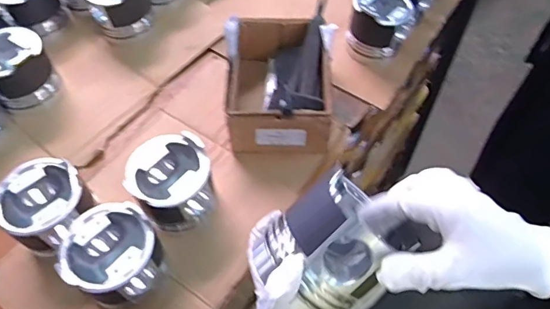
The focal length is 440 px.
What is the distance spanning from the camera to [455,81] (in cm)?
170.2

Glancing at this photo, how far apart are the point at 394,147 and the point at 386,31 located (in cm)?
50.1

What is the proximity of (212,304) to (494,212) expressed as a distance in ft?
1.166

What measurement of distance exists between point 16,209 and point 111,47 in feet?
1.135

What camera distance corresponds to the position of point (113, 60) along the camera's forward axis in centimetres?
77.1

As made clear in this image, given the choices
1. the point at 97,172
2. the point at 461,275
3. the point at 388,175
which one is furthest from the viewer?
the point at 388,175

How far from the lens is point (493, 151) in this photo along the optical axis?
1339mm

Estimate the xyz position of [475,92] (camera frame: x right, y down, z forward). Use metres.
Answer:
(0.789, -0.245, 1.699)

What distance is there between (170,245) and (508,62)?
182.9cm

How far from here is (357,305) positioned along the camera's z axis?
0.408 meters

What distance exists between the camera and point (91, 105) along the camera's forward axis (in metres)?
0.721

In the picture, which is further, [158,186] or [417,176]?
[158,186]

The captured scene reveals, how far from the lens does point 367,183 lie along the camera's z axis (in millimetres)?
1062

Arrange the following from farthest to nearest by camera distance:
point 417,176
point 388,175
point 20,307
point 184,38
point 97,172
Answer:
point 388,175
point 184,38
point 97,172
point 20,307
point 417,176

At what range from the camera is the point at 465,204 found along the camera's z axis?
14.12 inches

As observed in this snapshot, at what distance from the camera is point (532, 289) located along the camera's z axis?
1.075 feet

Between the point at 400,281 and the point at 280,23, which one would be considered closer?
the point at 400,281

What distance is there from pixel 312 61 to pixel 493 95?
51.22 inches

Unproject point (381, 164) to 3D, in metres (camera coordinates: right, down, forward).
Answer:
(0.266, 0.022, 1.103)

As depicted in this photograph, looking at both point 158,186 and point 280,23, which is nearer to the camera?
point 158,186

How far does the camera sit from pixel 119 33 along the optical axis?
0.780 metres

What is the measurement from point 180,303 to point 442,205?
359mm

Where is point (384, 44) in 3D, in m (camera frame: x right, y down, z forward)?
(0.183, -0.184, 0.724)
